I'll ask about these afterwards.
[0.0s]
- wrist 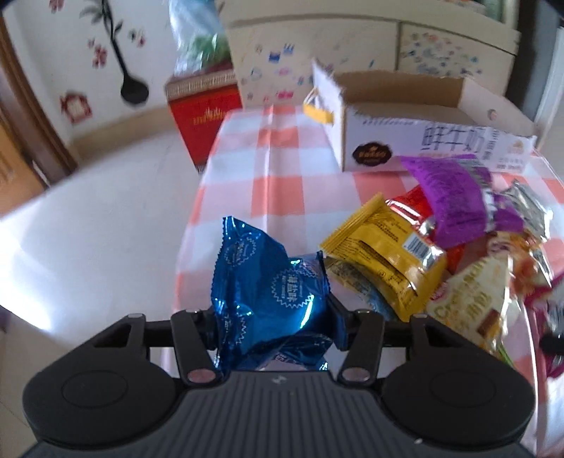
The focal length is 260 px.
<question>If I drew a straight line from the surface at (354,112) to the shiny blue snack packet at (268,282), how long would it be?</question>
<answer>about 17.7 centimetres</answer>
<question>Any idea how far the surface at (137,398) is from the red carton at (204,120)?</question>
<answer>about 67.8 centimetres</answer>
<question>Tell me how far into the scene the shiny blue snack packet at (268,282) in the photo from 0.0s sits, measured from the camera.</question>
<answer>about 11.5 centimetres</answer>
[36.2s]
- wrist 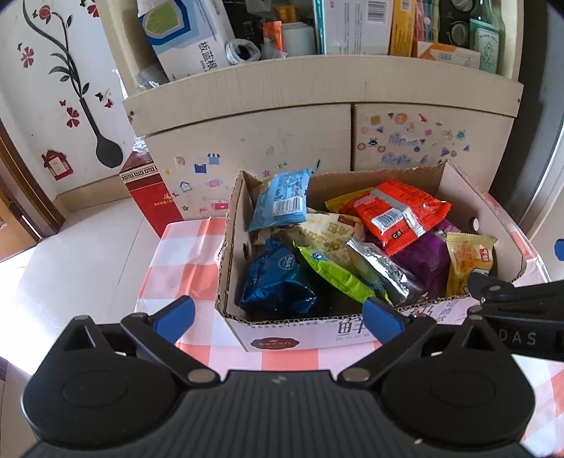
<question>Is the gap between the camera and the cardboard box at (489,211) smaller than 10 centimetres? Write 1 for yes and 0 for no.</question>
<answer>0</answer>
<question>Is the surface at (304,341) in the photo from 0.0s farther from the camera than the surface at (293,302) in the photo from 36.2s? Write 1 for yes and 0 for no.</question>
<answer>0</answer>
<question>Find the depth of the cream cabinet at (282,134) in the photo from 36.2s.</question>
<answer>about 29.9 centimetres</answer>
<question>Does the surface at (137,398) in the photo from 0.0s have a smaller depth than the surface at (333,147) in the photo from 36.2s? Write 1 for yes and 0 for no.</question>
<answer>1</answer>
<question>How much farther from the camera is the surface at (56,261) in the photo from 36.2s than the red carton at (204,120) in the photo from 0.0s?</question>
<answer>19.2 centimetres</answer>
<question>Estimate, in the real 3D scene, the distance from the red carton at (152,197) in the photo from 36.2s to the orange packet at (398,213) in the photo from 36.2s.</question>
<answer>about 56.2 centimetres</answer>
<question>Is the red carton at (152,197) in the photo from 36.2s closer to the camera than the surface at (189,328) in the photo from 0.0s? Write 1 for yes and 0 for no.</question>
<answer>0</answer>
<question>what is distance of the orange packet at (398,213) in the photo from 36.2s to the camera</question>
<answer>about 24.6 centimetres</answer>
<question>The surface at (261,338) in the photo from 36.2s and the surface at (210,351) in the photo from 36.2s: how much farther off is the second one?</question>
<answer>about 4.0 centimetres</answer>
